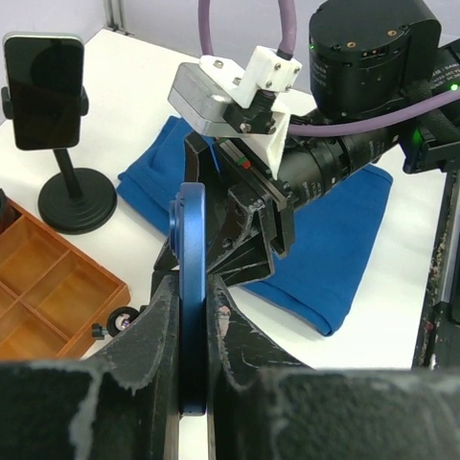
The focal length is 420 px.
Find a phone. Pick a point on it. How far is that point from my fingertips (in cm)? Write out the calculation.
Where the fingertips would meet: pixel (193, 283), depth ≈ 14.9 cm
Phone: pixel (44, 57), depth ≈ 38.0 cm
Ahead = object depth - fingertip depth = 38.0 - 14.9 = 23.1 cm
Right of the fingertips ≈ -14.1 cm
Down from the fingertips ≈ -17.9 cm
Distance = √(ahead² + right² + down²) = √(23.1² + (-14.1)² + (-17.9)²) = 32.4 cm
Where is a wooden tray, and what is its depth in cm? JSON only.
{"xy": [13, 301], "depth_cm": 51.8}
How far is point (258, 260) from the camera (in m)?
0.311
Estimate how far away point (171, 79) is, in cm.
76.5
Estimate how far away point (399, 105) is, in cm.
26.9
